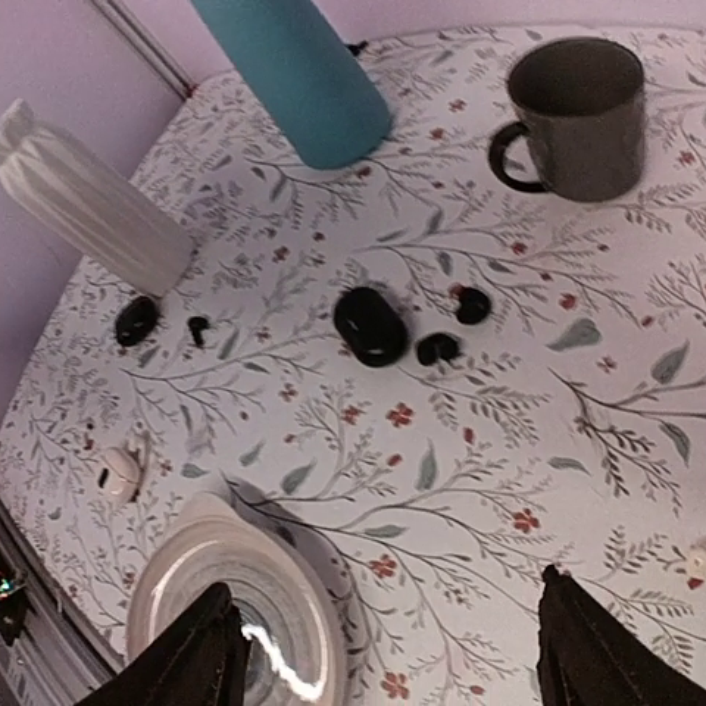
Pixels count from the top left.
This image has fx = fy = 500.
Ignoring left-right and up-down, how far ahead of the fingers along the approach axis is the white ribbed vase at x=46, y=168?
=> The white ribbed vase at x=46, y=168: 30.5 centimetres.
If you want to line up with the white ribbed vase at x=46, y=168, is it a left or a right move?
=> Left, I think.
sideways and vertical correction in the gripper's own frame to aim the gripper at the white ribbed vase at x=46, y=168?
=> Move the gripper 28.0 centimetres left and 8.2 centimetres up.
